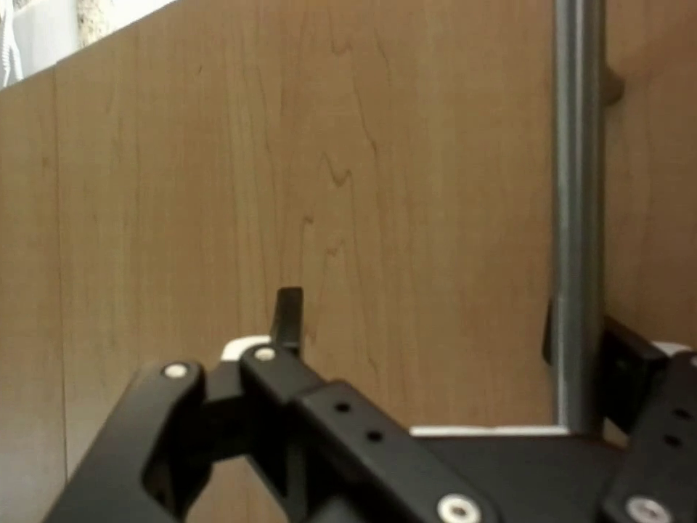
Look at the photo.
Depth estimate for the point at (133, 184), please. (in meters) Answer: 0.313 meters.
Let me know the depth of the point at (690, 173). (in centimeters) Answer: 14.8 centimeters.
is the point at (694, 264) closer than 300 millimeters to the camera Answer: Yes.
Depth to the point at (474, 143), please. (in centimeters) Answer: 18.4 centimeters.
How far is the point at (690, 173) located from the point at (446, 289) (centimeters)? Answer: 8.0 centimeters.
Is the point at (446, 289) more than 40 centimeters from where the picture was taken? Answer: No.
